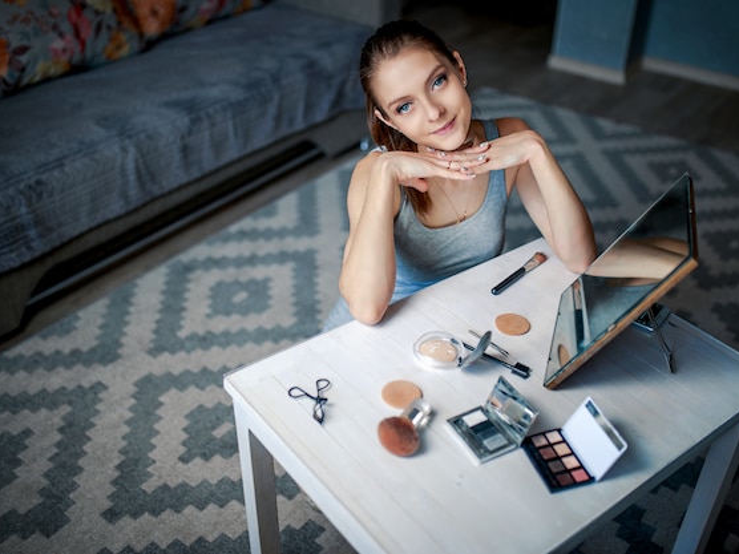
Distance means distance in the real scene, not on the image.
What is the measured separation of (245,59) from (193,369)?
115 cm

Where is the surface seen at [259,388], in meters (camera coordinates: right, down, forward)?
(-0.15, 0.15, 1.01)

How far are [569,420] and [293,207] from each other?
63.8 inches

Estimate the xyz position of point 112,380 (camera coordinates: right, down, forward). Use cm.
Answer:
(-61, 25, 175)

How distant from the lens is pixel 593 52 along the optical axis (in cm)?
342

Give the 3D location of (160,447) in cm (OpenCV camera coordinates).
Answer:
(-45, 37, 158)

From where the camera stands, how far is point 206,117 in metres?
2.17

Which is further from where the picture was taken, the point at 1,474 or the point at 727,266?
the point at 727,266

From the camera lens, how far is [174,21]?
265 cm

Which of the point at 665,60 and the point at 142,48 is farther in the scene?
the point at 665,60

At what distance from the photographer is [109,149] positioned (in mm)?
1962

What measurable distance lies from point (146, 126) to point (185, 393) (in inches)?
31.4

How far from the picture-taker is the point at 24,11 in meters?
2.19

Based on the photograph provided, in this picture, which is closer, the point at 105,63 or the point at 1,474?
the point at 1,474

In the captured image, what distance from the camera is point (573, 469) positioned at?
897 mm

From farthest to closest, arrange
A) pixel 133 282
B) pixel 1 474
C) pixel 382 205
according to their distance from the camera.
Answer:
pixel 133 282 → pixel 1 474 → pixel 382 205

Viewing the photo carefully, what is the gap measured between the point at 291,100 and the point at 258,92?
14 centimetres

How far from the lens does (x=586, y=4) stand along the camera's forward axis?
10.9ft

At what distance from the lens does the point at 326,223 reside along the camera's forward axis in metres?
2.34

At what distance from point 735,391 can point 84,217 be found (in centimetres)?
162

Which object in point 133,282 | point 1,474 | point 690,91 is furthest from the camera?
point 690,91

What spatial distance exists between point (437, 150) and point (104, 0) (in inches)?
66.6

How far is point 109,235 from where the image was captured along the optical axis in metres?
2.07
